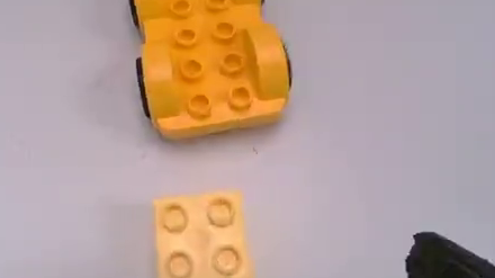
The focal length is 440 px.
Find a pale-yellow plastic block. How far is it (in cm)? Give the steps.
Position in the image: (207, 277)
Edges: (156, 273), (253, 265)
Apparent size = √((253 − 156)² + (273 − 265)²) = 97 px
Physical size ≈ 3.2 cm
Depth = focal length × physical size ÷ apparent size = 440 × 3.2 ÷ 97 = 14.5 cm
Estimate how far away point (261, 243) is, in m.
0.17
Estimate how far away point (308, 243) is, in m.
0.17
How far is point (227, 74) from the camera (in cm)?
17.6
